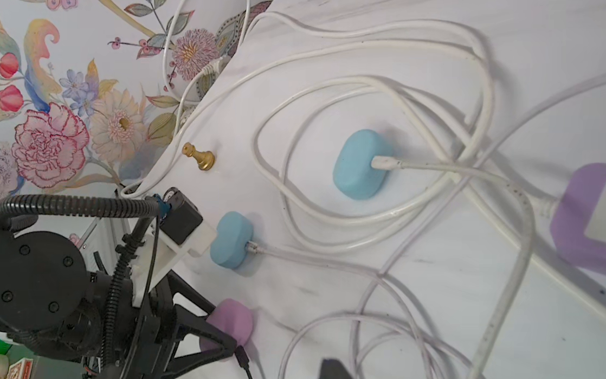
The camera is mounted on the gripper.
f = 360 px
(1) From where the camera stands, is the point at (529,30) or the point at (251,32) closer?
Solution: point at (529,30)
(2) Looking at this photo, what's the depth of the point at (303,88) in cm? Just the number.
Solution: 47.0
(3) What depth would a depth sensor at the camera report for the point at (86,165) in cm? Just the number.
Solution: 63.4
(4) How far does the point at (576,203) lie from the point of view of this shot in cm? Just the number.
Solution: 24.9
